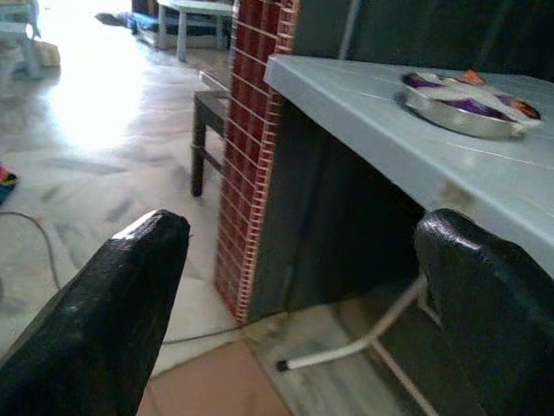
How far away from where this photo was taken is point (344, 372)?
3.077 ft

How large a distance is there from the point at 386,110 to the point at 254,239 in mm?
486

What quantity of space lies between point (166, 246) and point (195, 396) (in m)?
0.884

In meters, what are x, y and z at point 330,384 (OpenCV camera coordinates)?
(0.132, 0.437, 0.908)

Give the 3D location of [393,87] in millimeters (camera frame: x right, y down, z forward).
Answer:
(172, -177, 534)

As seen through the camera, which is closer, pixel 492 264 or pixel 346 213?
pixel 492 264

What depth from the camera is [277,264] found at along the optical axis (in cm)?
92.1

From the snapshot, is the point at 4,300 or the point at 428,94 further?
the point at 4,300

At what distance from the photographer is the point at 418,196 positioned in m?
0.348

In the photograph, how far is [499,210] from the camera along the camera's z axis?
282 mm

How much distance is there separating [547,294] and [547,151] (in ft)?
1.400

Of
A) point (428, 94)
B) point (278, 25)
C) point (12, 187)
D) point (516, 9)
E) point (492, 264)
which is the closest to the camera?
point (492, 264)

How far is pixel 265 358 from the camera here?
3.091 feet

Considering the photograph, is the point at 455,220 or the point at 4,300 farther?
the point at 4,300

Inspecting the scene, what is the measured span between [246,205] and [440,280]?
73.6cm

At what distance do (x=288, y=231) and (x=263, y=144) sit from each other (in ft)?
0.819

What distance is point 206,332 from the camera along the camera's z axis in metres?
0.974

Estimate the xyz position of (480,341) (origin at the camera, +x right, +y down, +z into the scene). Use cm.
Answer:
(4.1, 2.7, 7.4)

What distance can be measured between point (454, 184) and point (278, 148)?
0.434 meters

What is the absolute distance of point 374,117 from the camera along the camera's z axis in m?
0.401

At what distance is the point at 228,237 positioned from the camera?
93.3cm

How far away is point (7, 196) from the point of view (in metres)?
1.256

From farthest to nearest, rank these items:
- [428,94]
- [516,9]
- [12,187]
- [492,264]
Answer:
1. [12,187]
2. [516,9]
3. [428,94]
4. [492,264]
